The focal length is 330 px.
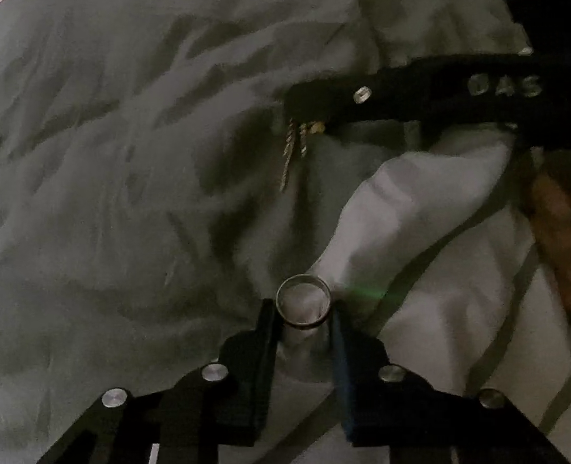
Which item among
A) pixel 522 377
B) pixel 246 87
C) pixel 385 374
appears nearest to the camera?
pixel 385 374

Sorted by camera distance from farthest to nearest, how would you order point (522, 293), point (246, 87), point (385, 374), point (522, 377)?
point (246, 87), point (522, 293), point (522, 377), point (385, 374)

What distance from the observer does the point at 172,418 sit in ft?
0.20

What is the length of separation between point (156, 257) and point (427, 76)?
11.5 centimetres

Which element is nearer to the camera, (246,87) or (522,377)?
(522,377)

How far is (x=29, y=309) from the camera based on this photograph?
105 mm

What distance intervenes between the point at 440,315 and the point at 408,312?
1.3 cm

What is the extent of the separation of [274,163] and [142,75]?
0.385ft

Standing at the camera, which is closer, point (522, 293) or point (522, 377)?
point (522, 377)

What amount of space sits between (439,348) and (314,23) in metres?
0.21

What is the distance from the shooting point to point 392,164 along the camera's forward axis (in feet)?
0.44

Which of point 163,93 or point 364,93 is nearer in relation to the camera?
point 364,93

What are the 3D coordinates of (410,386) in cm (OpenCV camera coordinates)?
(3.1, 3.9, 7.2)

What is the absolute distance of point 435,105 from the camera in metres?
0.08

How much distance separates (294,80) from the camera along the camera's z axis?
16.8cm

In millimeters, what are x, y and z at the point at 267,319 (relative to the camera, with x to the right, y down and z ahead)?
(-6, 29, 106)

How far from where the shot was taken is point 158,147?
0.15 meters

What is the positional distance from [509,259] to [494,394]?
0.293 ft

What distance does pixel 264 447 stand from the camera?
94mm

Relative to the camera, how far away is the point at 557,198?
0.324 ft

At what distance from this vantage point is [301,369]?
109 millimetres

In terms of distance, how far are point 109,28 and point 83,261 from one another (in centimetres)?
19.4

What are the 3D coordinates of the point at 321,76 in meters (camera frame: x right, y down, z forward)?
(0.020, -0.088, 0.171)
